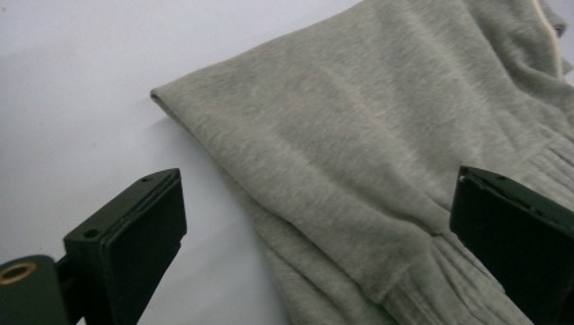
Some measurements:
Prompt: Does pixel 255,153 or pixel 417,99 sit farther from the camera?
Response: pixel 417,99

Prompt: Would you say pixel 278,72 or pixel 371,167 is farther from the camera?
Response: pixel 278,72

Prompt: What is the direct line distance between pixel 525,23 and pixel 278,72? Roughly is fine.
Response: 139 mm

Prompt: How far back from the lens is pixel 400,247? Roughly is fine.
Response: 111 mm

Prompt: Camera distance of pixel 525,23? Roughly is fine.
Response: 161 mm

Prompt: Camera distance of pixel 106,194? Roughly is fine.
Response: 144 mm

